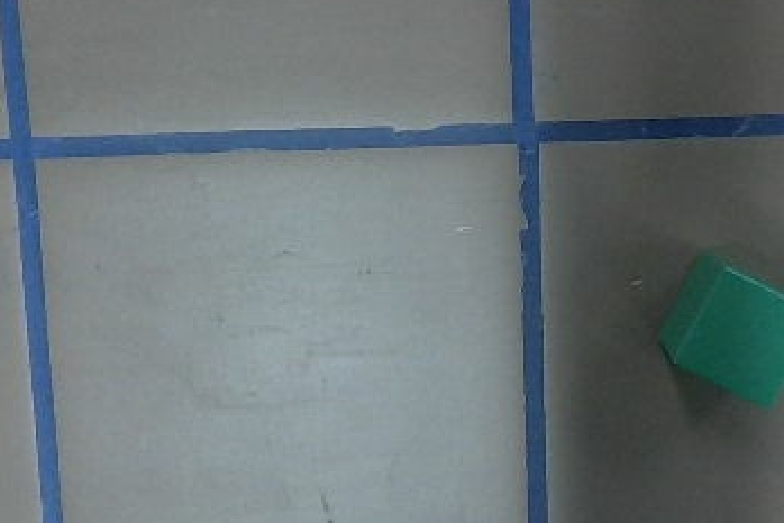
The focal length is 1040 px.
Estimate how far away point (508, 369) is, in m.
0.507
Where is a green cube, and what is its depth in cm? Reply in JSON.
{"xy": [740, 333], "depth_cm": 45.3}
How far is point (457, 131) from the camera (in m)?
0.493
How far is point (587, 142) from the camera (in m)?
0.494
